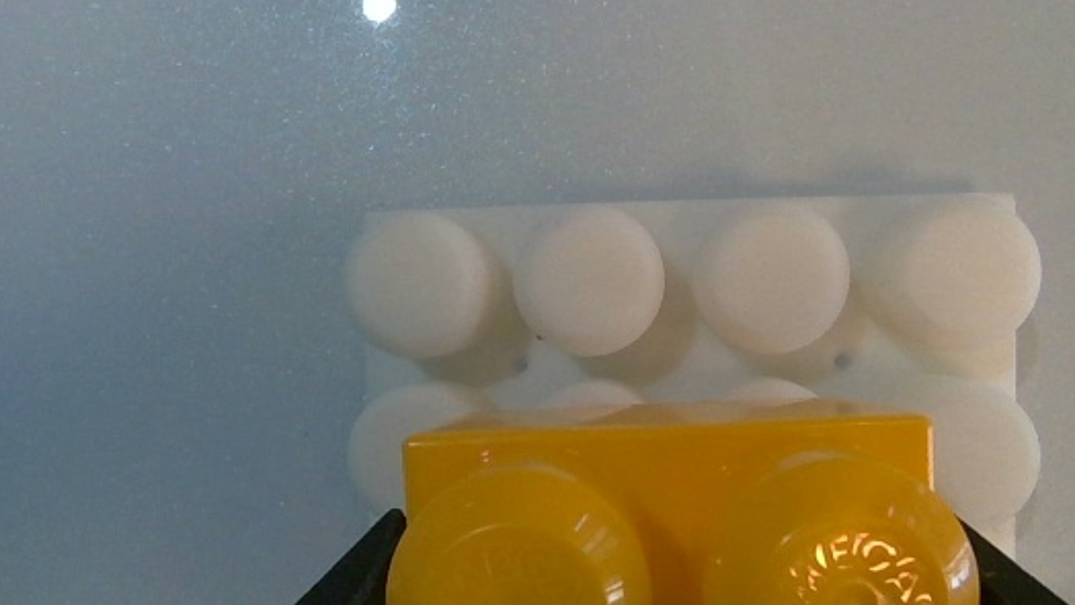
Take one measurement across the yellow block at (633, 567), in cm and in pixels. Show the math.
Real span ≈ 5.6 cm
Edge pixels: (391, 574), (972, 559)
Apparent span = √((972 − 391)² + (574 − 559)²) = 581 px
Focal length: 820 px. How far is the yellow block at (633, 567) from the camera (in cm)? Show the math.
Depth = focal length × real span / apparent span = 820 × 5.6 / 581 = 7.9 cm
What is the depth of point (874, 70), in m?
0.157
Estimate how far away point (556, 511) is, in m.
0.079
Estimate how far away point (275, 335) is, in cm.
17.4
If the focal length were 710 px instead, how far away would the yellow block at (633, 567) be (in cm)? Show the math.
Depth = focal length × real span / apparent span = 710 × 5.6 / 581 = 6.8 cm
